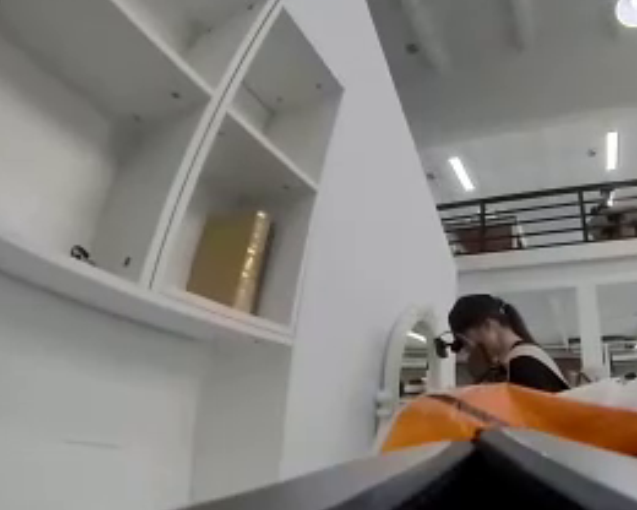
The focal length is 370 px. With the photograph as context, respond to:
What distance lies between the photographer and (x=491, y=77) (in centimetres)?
468.7

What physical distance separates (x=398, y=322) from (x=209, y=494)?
1.008 meters

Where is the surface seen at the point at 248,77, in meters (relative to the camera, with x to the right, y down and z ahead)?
(-0.188, -0.428, 0.896)

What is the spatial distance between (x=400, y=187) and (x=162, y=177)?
1.360 metres

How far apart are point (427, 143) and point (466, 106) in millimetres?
799

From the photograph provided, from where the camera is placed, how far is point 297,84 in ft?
2.915

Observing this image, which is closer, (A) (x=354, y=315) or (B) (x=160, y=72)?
(B) (x=160, y=72)

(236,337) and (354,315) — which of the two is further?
(354,315)

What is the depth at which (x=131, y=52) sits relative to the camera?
0.508 m

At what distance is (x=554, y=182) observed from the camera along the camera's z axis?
5.052 metres

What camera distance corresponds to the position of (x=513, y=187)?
5.416m

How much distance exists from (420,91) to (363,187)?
457.2 cm

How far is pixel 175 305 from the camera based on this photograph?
0.505m

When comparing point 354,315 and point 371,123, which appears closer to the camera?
point 354,315

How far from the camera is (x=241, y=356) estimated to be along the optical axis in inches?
28.47

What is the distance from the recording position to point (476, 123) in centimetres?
465.2

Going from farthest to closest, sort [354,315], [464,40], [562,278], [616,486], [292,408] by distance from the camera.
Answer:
1. [464,40]
2. [562,278]
3. [354,315]
4. [292,408]
5. [616,486]

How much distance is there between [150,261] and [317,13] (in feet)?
3.800

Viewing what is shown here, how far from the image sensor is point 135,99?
60.5 cm

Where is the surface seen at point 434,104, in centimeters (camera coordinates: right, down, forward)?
(162.2, -228.3, 509.6)

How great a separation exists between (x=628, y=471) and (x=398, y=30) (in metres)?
5.470

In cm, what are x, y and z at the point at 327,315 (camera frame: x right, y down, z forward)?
(2.3, 18.6, 116.3)

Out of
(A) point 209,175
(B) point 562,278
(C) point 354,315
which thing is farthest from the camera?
(B) point 562,278
